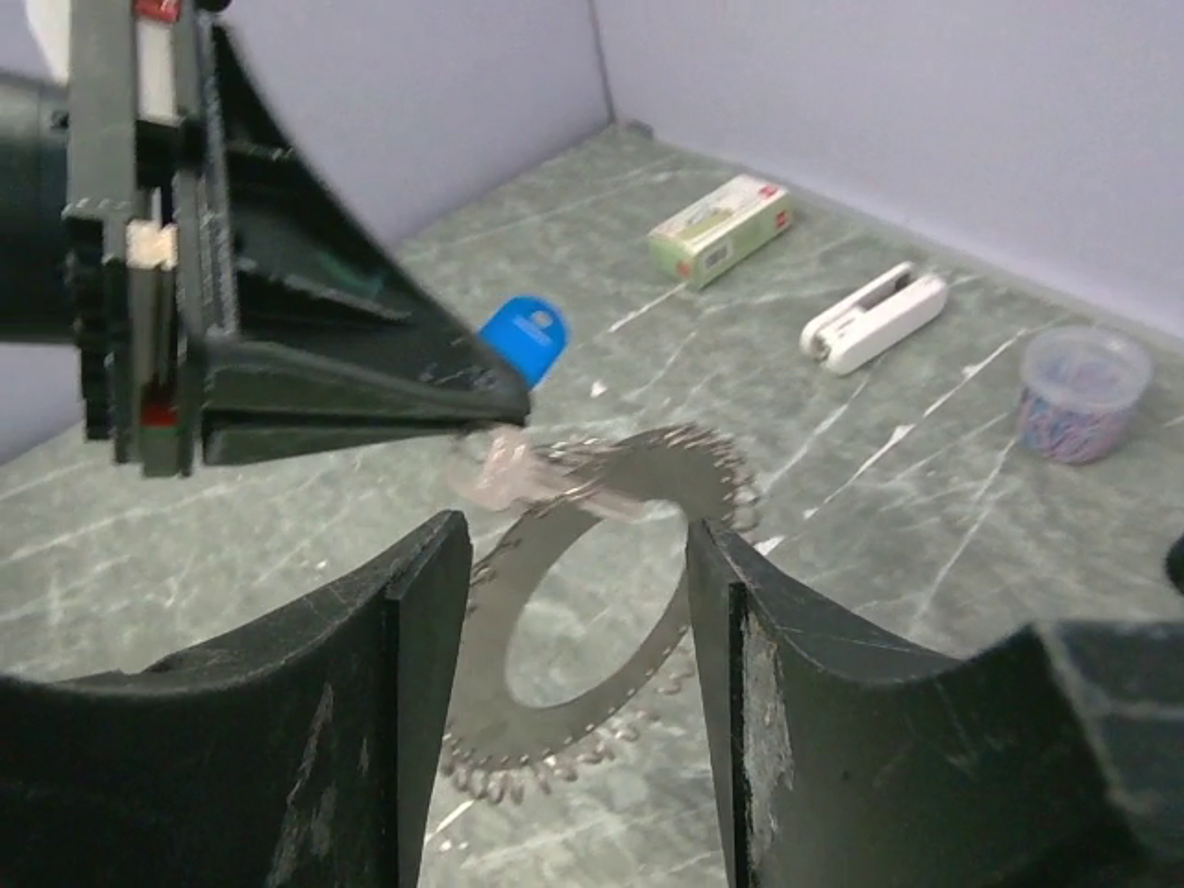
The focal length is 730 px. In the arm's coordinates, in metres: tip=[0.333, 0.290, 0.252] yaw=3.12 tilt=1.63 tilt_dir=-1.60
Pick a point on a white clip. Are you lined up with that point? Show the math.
White clip: at (898, 304)
Spot straight below the gripper: (703, 841)
Offset right in the image ≈ 0.162 m
Offset up in the image ≈ 0.313 m
Image right, in the arm's axes = (cos(yaw), sin(yaw)) = (cos(3.12), sin(3.12)) = (-1.000, 0.022)
Image up, in the arm's axes = (-sin(yaw), cos(yaw)) = (-0.022, -1.000)
Move = offset right * image right + offset up * image up = 0.162 * (-1.000, 0.022) + 0.313 * (-0.022, -1.000) = (-0.169, -0.309) m
Goal = tip + move = (0.333, 0.290) + (-0.169, -0.309) = (0.164, -0.019) m
Length of the move = sqrt((-0.169)^2 + (-0.309)^2) = 0.352 m
Lined up (within 0.02 m)? 0.352 >= 0.02, so no
